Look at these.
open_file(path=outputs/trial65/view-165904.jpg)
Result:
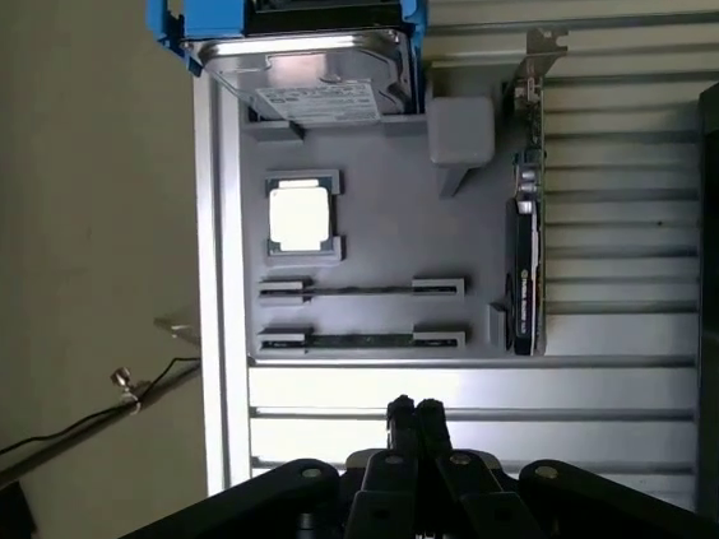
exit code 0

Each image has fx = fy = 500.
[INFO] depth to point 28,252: 136 cm
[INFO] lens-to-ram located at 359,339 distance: 36 cm
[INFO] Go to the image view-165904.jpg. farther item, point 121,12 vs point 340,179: Point 121,12
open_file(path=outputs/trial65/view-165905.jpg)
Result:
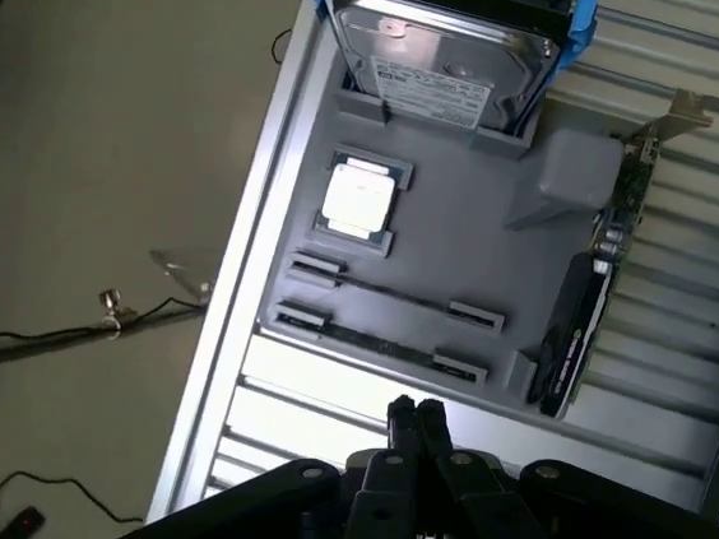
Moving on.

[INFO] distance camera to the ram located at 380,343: 34 cm
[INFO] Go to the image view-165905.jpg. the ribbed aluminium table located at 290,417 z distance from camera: 36 cm
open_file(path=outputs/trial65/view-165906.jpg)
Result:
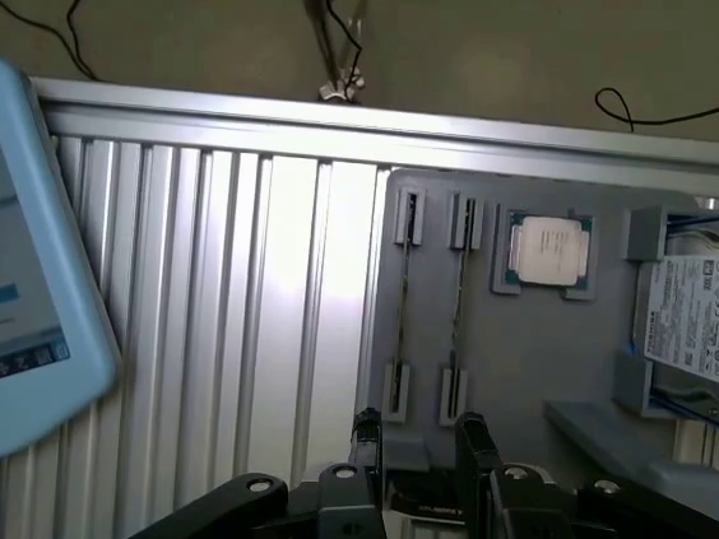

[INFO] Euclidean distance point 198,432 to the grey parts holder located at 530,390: 22 cm
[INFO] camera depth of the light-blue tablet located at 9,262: 30 cm
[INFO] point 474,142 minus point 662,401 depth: 5 cm
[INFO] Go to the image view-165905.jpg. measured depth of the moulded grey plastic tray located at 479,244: 34 cm
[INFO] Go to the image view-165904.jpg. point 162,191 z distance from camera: 129 cm
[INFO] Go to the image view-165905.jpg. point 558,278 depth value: 33 cm
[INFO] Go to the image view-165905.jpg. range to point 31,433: 132 cm
